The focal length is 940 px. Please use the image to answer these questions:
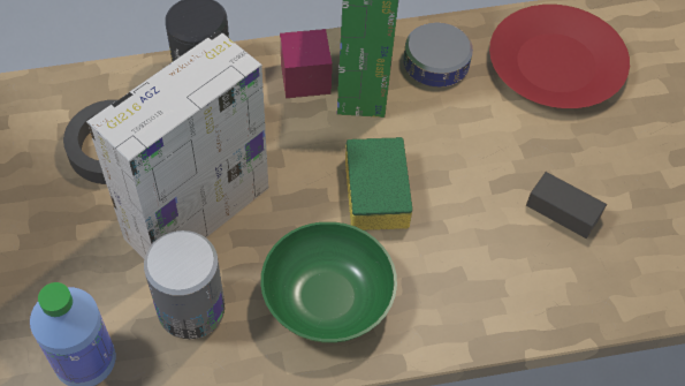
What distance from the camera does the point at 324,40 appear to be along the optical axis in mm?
1160

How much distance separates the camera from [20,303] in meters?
1.01

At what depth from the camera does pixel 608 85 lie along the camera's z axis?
1.19 meters

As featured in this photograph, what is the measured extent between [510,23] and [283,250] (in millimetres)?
455

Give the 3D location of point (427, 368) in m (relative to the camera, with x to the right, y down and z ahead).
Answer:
(0.089, 0.184, 0.986)

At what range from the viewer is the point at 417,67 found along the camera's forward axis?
3.870ft

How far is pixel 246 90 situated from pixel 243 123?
0.155ft

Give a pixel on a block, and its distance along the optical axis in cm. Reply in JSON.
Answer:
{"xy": [305, 63], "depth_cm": 113.9}

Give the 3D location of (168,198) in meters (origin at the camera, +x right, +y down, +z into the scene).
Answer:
(-0.178, 0.006, 0.949)

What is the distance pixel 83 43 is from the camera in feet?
7.48

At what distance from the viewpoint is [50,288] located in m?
0.86

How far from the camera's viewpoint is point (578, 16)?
125.3 centimetres

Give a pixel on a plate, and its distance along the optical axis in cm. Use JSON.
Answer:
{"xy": [560, 55], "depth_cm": 123.0}

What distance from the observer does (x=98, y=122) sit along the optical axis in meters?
0.88

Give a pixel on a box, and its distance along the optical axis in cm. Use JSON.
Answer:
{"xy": [368, 21], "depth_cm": 103.2}

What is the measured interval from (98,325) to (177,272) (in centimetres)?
9.2
